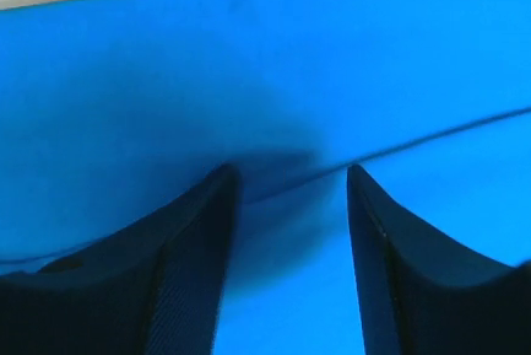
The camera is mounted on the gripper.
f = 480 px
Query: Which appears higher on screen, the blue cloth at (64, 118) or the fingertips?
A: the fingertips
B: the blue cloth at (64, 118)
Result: B
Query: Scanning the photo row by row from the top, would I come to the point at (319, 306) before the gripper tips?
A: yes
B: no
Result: B
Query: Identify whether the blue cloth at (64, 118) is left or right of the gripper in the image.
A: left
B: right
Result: A
